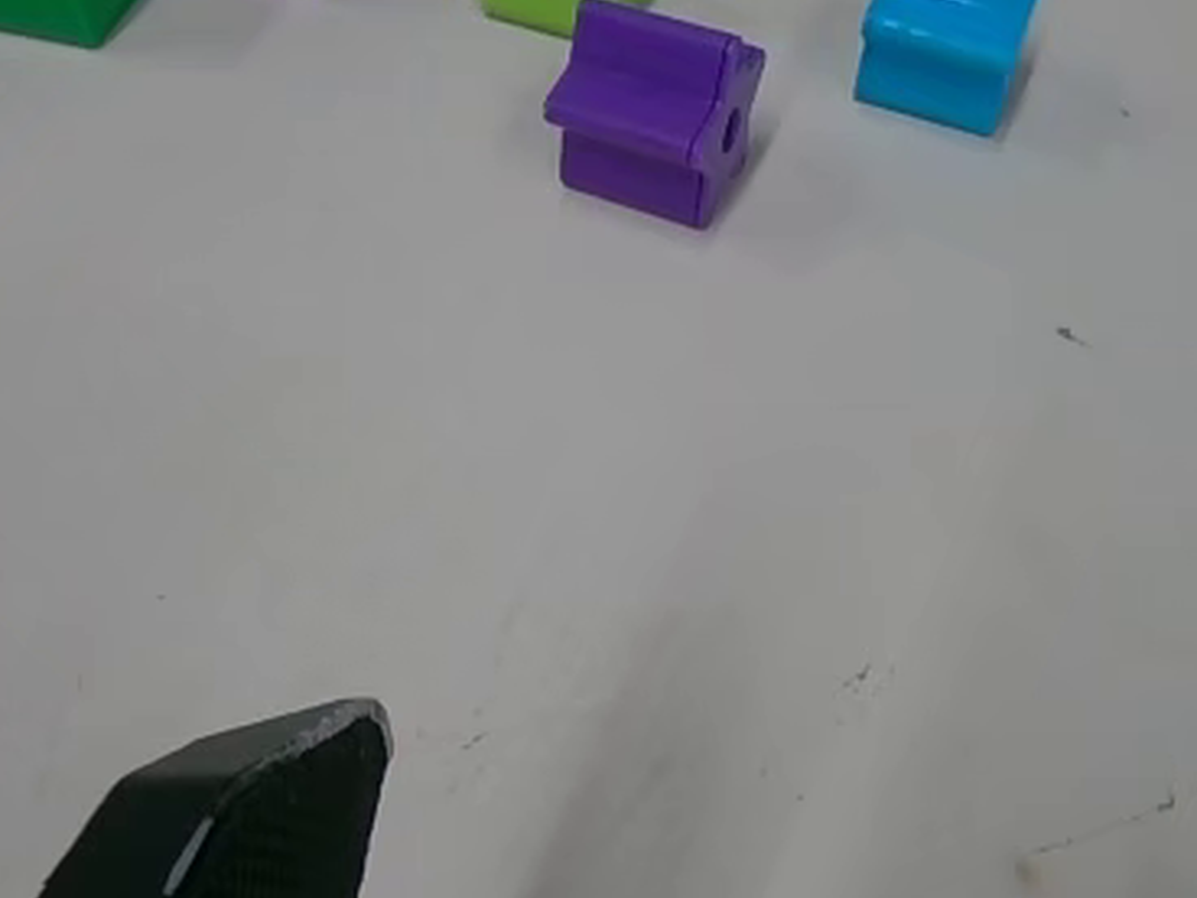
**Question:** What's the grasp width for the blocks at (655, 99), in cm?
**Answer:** 3.8 cm

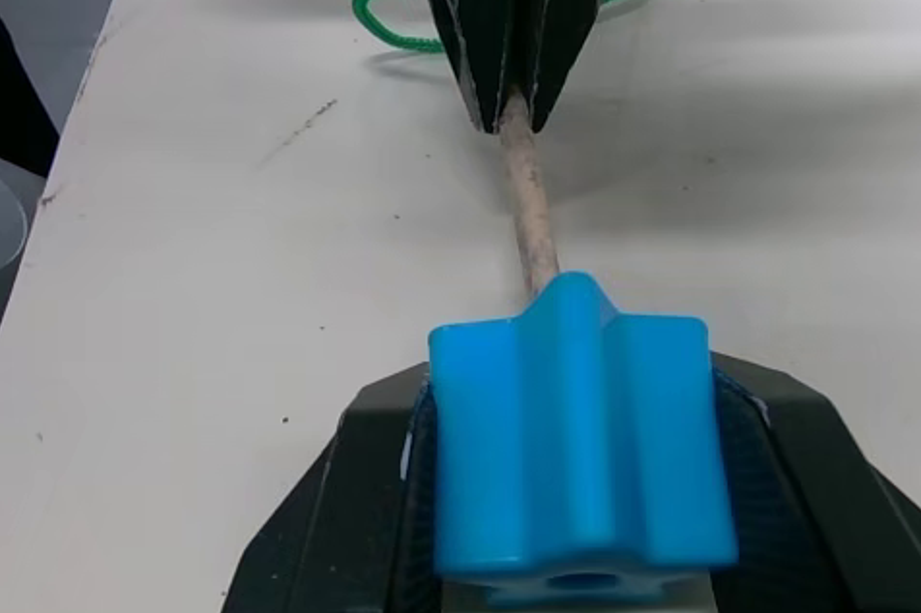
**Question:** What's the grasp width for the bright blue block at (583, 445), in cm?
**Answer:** 3.0 cm

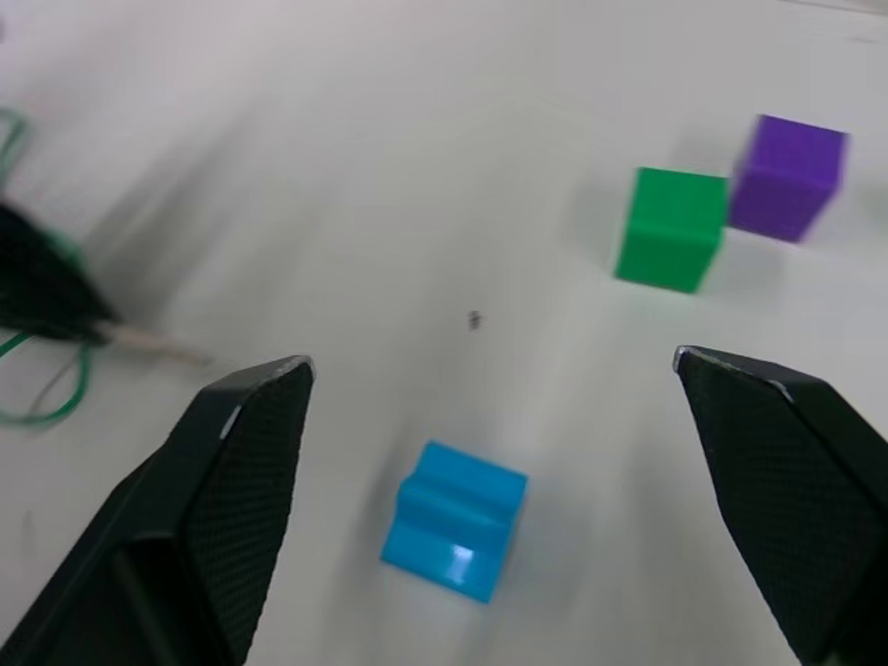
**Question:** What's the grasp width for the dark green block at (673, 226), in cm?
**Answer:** 3.0 cm

